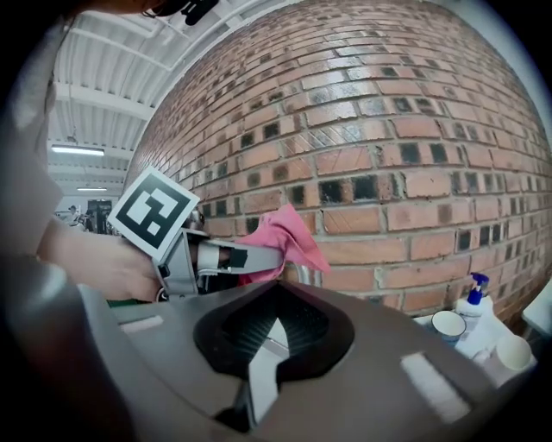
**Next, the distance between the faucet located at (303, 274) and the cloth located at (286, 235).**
About 8.6 cm.

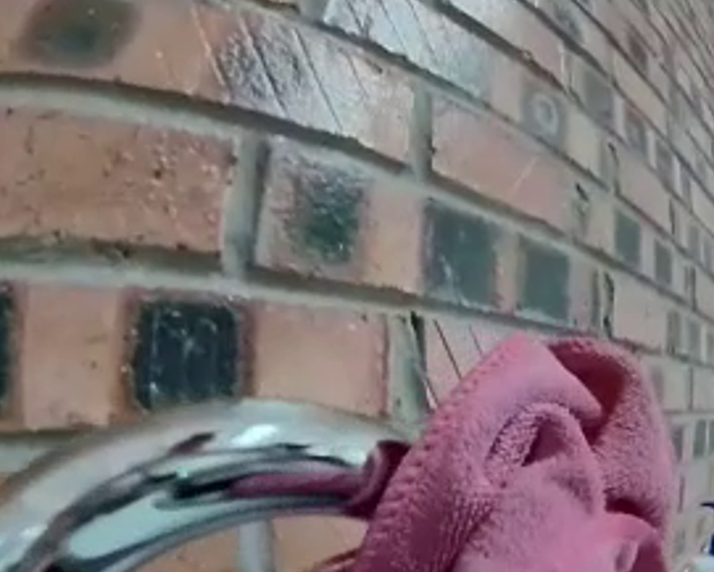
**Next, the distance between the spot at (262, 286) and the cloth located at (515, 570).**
About 13.0 cm.

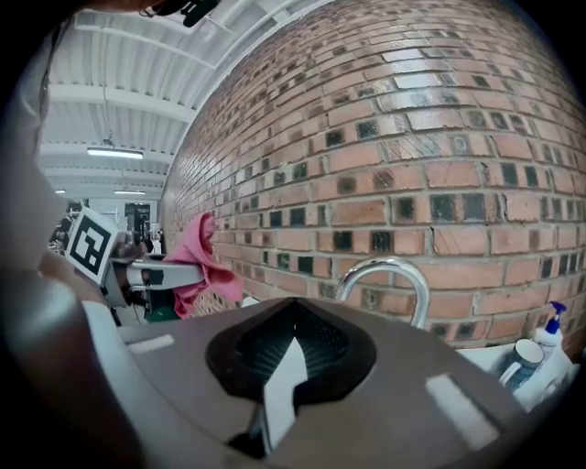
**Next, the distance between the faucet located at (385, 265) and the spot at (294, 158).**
About 33.3 cm.

